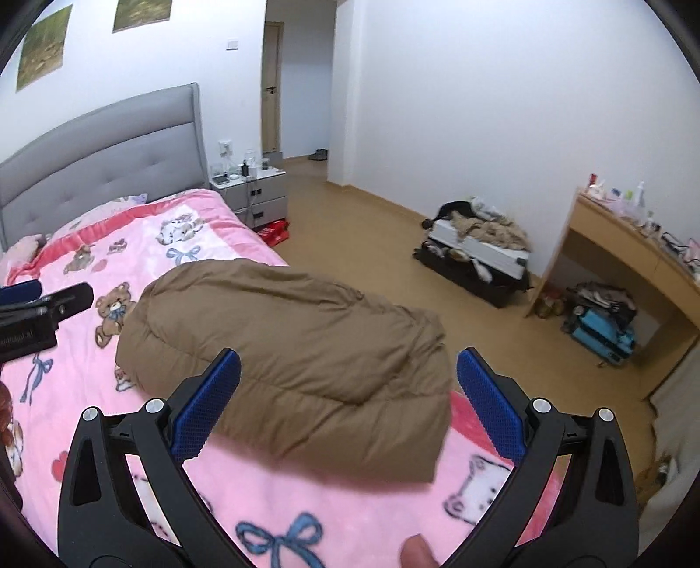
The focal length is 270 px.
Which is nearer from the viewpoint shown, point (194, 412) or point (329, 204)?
point (194, 412)

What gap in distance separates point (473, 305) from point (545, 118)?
49.88 inches

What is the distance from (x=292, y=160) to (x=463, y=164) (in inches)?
106.84

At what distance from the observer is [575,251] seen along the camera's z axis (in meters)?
1.23

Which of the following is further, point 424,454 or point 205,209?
point 205,209

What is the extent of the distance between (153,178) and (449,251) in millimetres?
1765

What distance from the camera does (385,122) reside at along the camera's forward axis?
2.06 meters

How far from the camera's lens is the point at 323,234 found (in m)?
1.92

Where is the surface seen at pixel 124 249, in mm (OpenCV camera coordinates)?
(-797, -105, 712)

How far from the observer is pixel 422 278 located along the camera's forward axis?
1553 millimetres

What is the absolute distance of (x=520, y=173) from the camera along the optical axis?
1401 mm

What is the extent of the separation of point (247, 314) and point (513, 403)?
0.35 m

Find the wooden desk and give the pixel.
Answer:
[635, 245]

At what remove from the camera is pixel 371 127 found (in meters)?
2.19

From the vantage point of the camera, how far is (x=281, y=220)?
6.032 feet

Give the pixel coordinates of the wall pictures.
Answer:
[44, 48]

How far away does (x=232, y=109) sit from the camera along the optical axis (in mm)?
1512

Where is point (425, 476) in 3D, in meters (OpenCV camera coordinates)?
(0.099, 0.254, 0.271)

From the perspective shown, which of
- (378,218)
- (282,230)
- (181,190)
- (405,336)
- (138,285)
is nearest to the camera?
(405,336)
